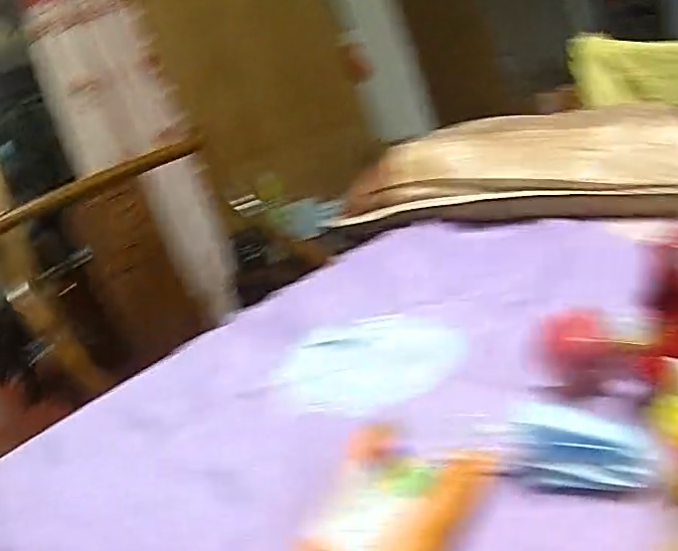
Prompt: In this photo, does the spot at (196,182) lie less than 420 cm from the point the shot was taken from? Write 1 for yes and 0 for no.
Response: 1

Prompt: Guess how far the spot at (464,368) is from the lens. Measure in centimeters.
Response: 43.7 cm.

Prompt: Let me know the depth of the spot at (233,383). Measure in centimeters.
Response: 49.3 cm.

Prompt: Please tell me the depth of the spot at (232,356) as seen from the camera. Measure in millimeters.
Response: 544 mm.

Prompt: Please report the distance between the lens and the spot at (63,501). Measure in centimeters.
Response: 36.3 cm.

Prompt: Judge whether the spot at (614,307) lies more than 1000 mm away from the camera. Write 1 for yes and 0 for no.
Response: 0

